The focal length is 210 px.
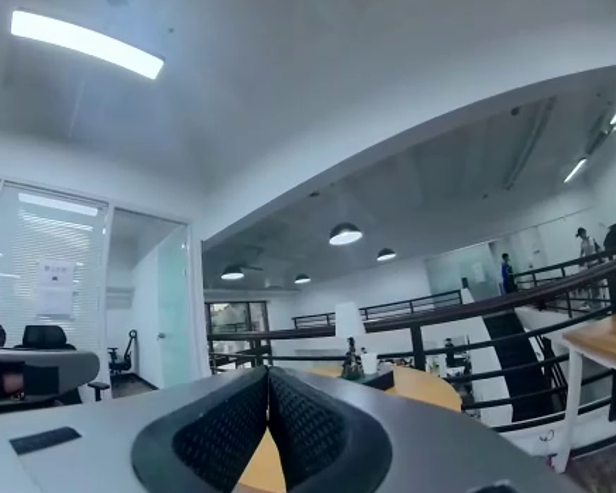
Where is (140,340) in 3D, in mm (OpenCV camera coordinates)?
(-3256, 1824, 3147)

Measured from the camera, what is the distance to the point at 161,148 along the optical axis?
2166 millimetres

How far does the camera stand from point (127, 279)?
3.626 meters

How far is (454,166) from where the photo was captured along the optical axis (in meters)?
4.097

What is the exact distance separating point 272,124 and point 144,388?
15.386 ft

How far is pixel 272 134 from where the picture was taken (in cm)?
211.5

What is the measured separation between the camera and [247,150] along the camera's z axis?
2.306m

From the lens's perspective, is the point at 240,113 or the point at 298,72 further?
the point at 240,113

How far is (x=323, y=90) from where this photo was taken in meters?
1.832

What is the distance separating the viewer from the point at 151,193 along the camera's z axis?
1.984 meters

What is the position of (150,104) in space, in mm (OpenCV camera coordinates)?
(-1633, -1617, 1734)

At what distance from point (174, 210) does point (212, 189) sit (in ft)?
1.948

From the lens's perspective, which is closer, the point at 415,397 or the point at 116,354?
the point at 415,397

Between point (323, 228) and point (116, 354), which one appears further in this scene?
point (323, 228)

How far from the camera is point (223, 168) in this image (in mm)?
2521

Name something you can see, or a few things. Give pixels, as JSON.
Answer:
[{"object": "orange tabletop", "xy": [250, 468]}]

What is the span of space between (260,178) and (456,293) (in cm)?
597.9

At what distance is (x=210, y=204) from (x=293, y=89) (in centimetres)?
166.1
